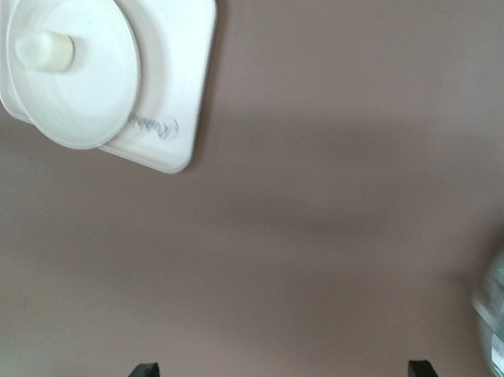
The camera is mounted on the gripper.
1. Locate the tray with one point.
(183, 74)
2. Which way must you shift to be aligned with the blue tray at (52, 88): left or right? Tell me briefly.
I can't answer that: there isn't a blue tray in the photo.
